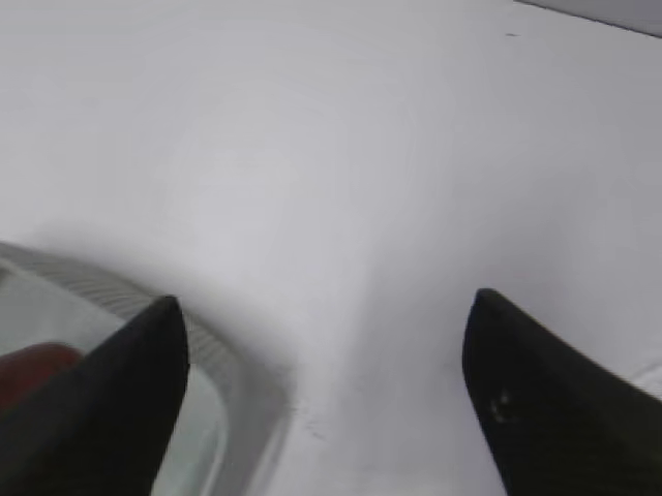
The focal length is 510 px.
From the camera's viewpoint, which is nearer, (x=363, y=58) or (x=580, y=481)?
(x=580, y=481)

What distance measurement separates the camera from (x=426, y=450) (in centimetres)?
31.7

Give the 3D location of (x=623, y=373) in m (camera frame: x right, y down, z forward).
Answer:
(0.175, 0.087, 0.309)

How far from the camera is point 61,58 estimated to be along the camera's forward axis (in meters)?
0.330

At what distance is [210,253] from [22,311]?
127 mm

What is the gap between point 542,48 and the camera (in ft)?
1.019

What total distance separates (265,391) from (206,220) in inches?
4.52

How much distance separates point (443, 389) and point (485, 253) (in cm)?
8.8

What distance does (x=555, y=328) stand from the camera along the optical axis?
31.1 cm

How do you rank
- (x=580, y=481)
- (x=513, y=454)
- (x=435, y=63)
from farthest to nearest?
(x=435, y=63), (x=513, y=454), (x=580, y=481)

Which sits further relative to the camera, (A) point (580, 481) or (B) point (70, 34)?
(B) point (70, 34)

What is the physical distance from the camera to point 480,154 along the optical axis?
0.313m

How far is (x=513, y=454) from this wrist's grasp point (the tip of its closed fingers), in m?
0.046

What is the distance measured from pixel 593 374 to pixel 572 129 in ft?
0.862

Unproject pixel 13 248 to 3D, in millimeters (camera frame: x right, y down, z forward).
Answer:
(-189, 11, 304)

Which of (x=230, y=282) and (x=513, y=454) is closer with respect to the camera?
(x=513, y=454)

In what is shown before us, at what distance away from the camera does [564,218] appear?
0.310 meters

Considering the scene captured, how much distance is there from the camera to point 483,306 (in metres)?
0.109

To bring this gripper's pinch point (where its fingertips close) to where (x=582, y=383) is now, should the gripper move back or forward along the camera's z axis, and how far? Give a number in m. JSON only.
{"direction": "back", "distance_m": 0.041}

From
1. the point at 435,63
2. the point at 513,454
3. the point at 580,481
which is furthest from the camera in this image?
the point at 435,63

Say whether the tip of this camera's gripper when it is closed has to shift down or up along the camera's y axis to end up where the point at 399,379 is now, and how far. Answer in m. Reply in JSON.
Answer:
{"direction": "down", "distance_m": 0.069}

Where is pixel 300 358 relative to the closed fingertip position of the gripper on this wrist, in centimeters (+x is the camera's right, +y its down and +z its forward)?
(-2.0, 5.6, 20.0)

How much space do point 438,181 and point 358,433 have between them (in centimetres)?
16.5

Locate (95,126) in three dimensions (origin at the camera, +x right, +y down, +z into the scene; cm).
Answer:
(-15.3, -6.6, 32.9)

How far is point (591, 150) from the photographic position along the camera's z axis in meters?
0.309

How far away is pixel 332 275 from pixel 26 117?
0.223m

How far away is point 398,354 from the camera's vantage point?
0.317 metres
